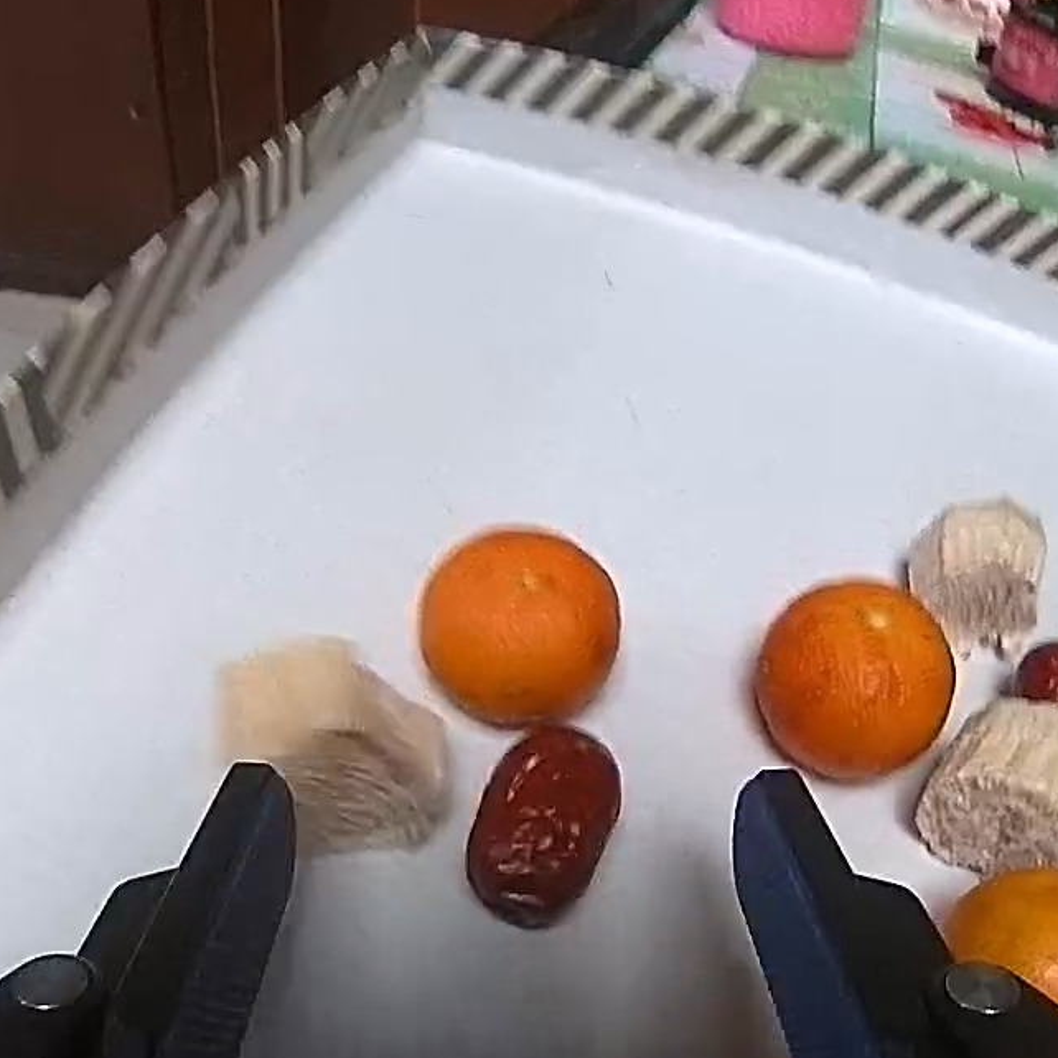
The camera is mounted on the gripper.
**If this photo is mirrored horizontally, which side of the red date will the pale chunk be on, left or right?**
right

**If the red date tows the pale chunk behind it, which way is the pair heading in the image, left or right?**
right

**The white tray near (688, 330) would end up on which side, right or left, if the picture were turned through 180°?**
left

